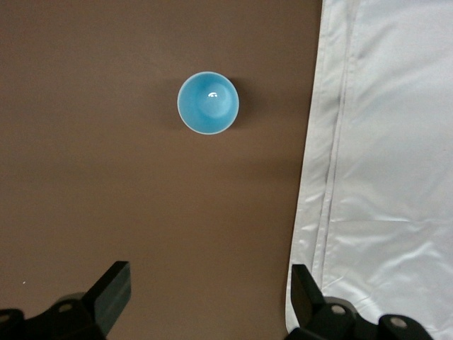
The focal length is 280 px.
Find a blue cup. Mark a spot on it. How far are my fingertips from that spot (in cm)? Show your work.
Where the fingertips would meet: at (211, 276), depth ≈ 16.4 cm
Blue cup: at (208, 99), depth ≈ 40.7 cm
Forward = object depth - fingertip depth = 40.7 - 16.4 = 24.3 cm
Right of the fingertips ≈ -2.0 cm
Down from the fingertips ≈ -17.1 cm
Total distance = √(forward² + right² + down²) = √(24.3² + (-2.0)² + (-17.1)²) = 29.8 cm
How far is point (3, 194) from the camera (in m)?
0.486
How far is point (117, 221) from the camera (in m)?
0.489
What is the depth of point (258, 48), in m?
0.393
